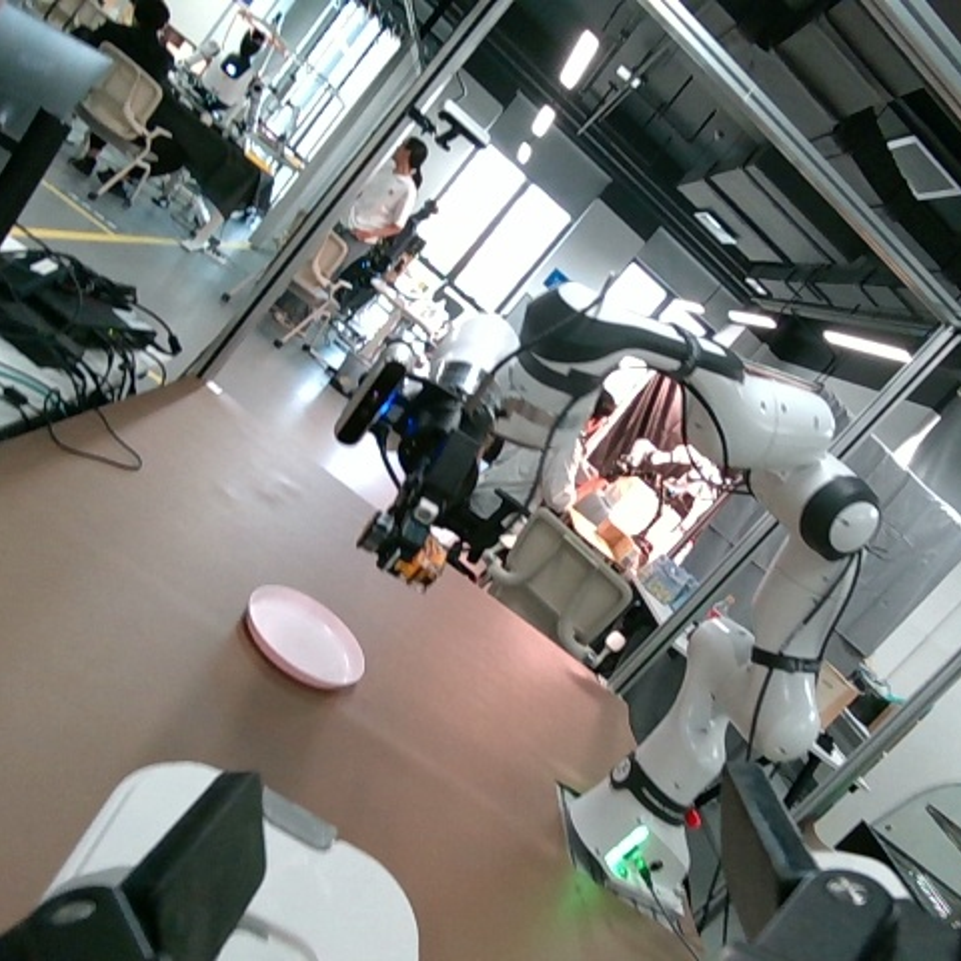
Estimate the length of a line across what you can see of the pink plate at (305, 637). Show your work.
Actual span ≈ 18.4 cm
Opposite edges: (254, 590), (349, 685)
Span in pixels = √((349 - 254)² + (685 - 590)²) = 134 px
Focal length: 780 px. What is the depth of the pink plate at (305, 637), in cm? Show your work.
Depth = focal length · actual span / span in pixels = 780 · 18.4 / 134 = 107.1 cm
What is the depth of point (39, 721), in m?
0.677
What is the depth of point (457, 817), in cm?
100.8
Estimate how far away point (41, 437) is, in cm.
104.0
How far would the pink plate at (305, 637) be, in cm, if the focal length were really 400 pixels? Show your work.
Depth = focal length · actual span / span in pixels = 400 · 18.4 / 134 = 54.9 cm
